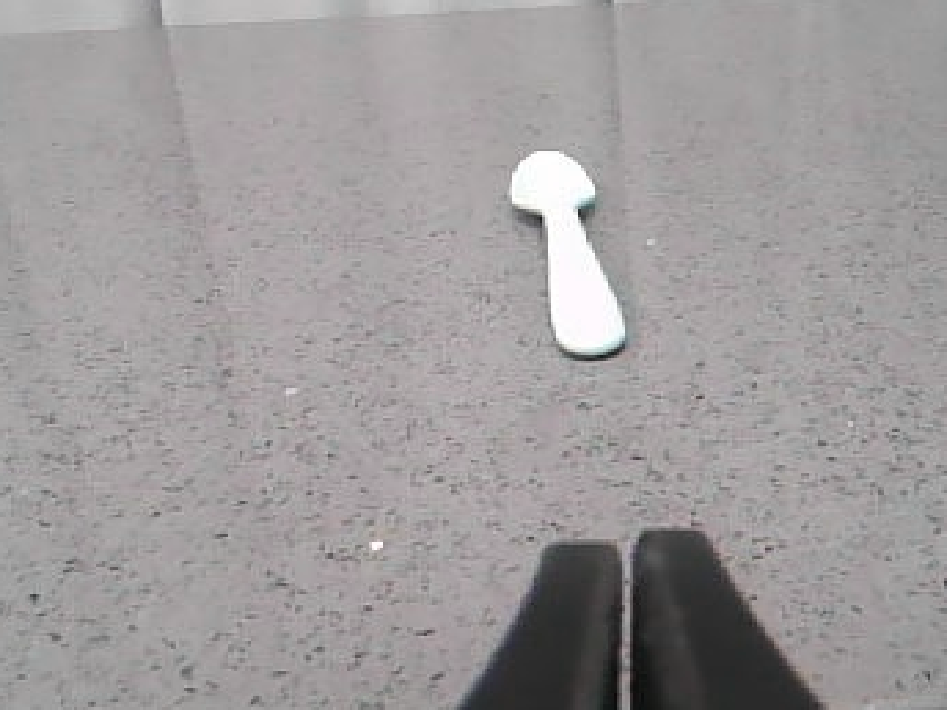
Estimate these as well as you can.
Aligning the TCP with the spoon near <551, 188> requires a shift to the left.
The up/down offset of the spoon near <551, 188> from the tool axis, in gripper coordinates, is 8.5 cm down.
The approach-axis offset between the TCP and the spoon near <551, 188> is 39.3 cm.
